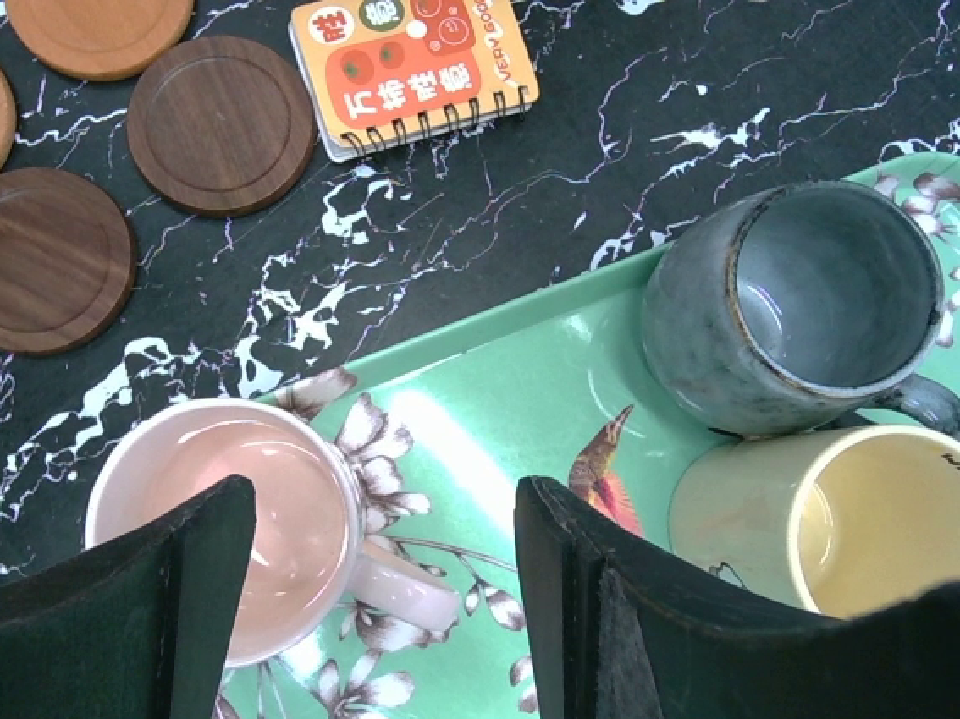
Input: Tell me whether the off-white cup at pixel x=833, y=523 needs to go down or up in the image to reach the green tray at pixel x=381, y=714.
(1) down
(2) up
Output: (1) down
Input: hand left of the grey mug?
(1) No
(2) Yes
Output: (2) Yes
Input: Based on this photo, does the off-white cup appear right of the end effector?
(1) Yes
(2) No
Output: (1) Yes
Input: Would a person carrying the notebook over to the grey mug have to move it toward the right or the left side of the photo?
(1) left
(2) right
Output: (2) right
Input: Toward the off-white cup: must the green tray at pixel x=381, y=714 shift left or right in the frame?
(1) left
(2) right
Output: (2) right
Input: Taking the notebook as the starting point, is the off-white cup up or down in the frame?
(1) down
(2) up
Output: (1) down
